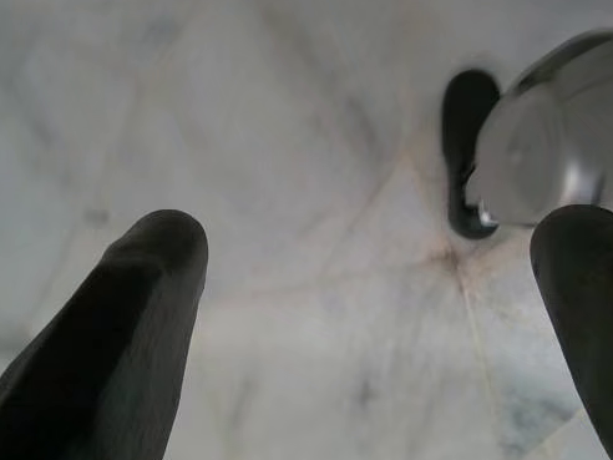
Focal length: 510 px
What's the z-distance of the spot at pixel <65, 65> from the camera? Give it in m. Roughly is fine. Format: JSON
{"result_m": 0.60}

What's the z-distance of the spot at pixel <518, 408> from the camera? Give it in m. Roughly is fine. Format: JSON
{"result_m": 0.62}

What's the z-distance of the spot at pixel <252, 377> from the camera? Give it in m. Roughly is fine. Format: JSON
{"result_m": 0.66}

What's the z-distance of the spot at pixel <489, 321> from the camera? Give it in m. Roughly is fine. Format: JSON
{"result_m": 0.60}

